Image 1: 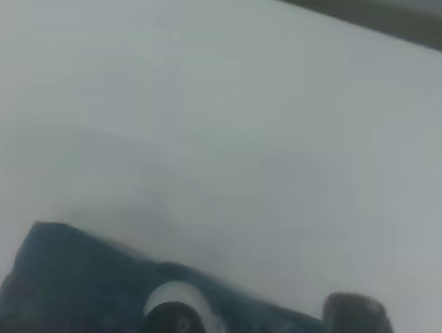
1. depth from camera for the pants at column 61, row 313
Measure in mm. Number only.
532
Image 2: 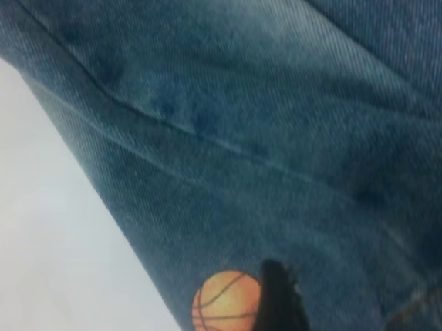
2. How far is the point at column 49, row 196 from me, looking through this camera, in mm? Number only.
207
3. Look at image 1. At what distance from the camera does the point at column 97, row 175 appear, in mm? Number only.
568
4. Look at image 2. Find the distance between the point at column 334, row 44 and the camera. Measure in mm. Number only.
185
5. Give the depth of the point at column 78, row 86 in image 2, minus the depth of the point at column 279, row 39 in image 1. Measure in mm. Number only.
-371
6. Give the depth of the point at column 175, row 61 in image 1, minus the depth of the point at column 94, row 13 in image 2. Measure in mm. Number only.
383
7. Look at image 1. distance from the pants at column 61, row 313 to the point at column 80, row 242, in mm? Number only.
43
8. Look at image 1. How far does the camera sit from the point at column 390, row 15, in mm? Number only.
602
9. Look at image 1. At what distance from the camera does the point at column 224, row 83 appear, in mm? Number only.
568
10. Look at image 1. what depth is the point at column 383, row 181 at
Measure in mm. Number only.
527
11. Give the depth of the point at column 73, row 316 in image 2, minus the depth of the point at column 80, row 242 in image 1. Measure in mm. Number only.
-344
